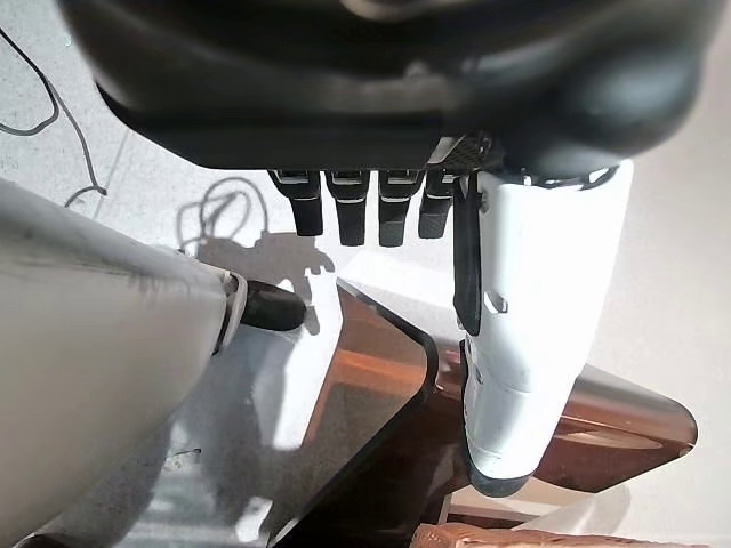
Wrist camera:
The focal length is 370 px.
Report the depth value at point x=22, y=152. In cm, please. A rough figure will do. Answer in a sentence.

The camera sees point x=22, y=152 at a depth of 47 cm.

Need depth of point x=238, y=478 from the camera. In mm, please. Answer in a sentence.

Point x=238, y=478 has a depth from the camera of 510 mm.

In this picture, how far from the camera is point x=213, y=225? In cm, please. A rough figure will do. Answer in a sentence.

In this image, the depth of point x=213, y=225 is roughly 54 cm.

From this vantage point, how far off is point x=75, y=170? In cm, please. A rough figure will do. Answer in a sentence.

Point x=75, y=170 is at a depth of 49 cm.

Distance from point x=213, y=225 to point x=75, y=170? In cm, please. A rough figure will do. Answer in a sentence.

From point x=75, y=170 to point x=213, y=225 it is 18 cm.

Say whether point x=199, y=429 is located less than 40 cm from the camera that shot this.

nope

